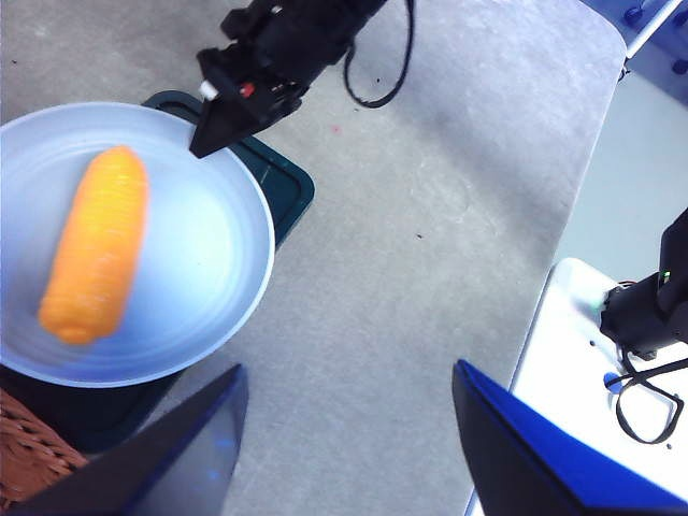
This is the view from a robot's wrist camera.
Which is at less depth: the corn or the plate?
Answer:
the corn
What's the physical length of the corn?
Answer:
14.2cm
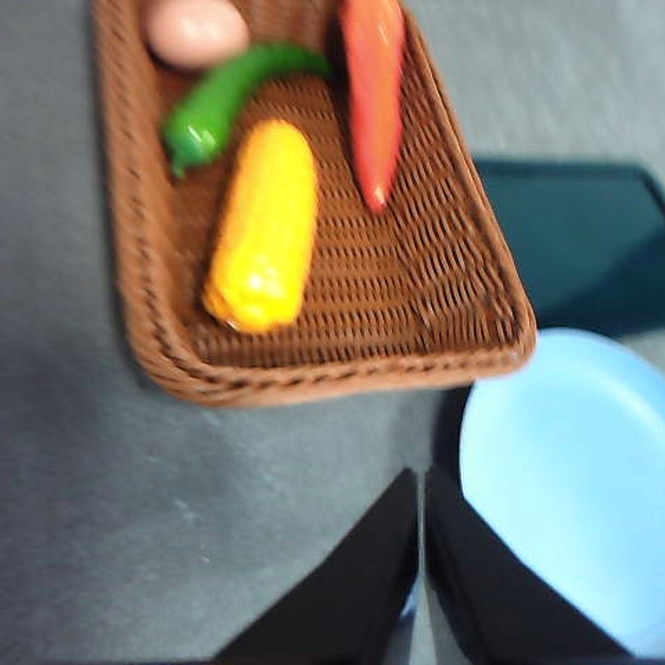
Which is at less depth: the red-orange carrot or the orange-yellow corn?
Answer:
the orange-yellow corn
